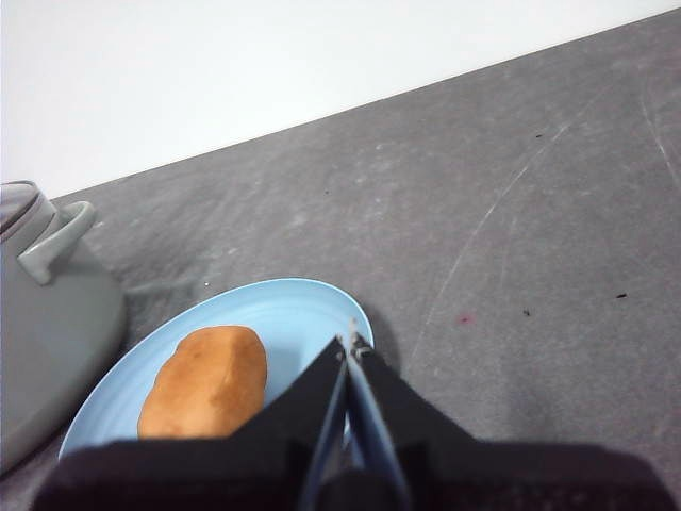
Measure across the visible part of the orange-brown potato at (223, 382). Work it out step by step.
Physical size ≈ 6.0 cm
Edges: (154, 382), (265, 382)
Size in pixels = 265 - 154 = 111 px
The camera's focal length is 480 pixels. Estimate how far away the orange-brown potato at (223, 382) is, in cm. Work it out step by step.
Depth = focal length × physical size / size in pixels = 480 × 6.0 / 111 = 25.9 cm
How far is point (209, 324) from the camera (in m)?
0.37
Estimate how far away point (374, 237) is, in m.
0.42
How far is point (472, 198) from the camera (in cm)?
41.7
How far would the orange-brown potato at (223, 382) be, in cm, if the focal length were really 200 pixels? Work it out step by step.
Depth = focal length × physical size / size in pixels = 200 × 6.0 / 111 = 10.8 cm
